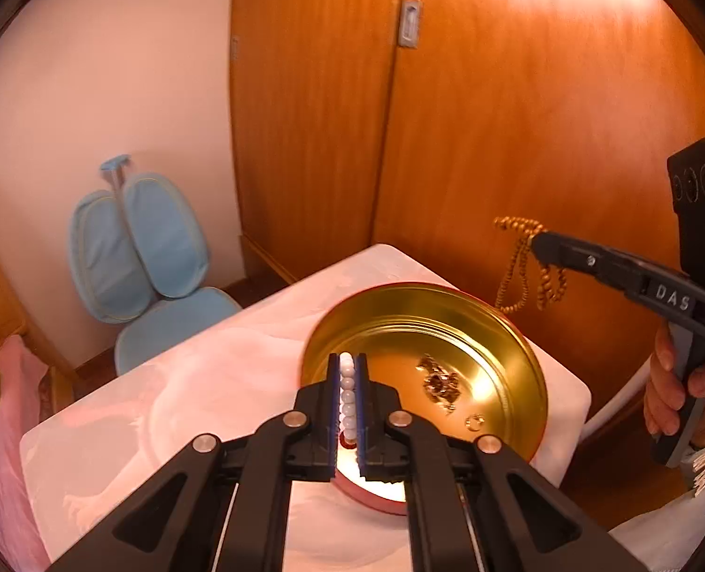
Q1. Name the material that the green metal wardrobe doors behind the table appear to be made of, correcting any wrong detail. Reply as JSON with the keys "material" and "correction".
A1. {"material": "wood", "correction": "The doors are orange-brown and look wooden, not green metal."}

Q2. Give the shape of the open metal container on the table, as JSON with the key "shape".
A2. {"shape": "round"}

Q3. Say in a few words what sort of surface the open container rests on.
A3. A pale pinkish-white tabletop

Q4. Which is further into the scene, the light blue chair at (152, 276) or pixel (296, 67)?
A4. light blue chair at (152, 276)

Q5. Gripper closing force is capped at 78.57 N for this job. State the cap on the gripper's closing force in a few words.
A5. 78.57 N

